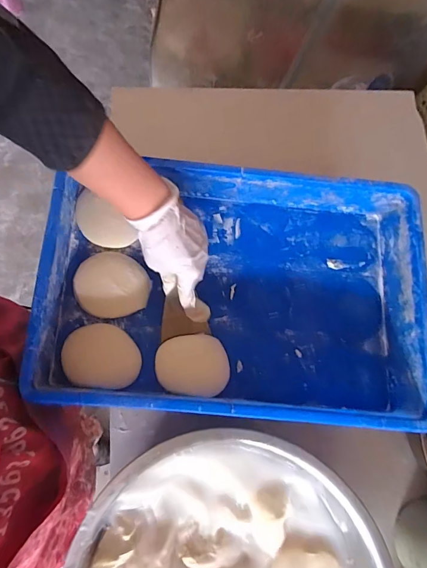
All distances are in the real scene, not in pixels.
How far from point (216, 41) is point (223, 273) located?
1.035m

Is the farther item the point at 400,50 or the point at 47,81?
the point at 400,50

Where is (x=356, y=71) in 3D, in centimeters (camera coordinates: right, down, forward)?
(48.5, -74.0, 133.6)

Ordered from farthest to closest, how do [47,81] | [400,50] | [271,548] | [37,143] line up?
[400,50], [271,548], [37,143], [47,81]

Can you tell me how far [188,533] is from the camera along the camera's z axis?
18.20 inches

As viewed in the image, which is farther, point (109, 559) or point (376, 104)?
point (376, 104)

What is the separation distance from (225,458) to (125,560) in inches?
6.67

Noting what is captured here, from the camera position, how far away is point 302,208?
1.783 ft

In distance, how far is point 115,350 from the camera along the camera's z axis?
1.451ft

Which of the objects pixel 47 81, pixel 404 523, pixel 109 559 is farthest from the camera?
pixel 404 523

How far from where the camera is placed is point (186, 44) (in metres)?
1.204

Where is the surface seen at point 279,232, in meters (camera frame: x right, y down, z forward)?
(0.091, -0.074, 0.533)

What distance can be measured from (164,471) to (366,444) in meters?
0.387

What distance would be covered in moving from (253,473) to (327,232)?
0.349 m

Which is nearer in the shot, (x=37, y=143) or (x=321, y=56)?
(x=37, y=143)

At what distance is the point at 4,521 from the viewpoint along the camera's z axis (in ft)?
1.056

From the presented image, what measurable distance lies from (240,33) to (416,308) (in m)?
1.081

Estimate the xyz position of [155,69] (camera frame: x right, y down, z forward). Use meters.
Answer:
(-0.215, -0.772, 1.289)

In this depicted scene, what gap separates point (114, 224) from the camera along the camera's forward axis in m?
0.483

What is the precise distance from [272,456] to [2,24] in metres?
0.519

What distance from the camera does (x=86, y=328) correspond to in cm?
43.8

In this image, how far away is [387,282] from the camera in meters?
0.525

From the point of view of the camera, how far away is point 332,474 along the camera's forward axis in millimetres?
457
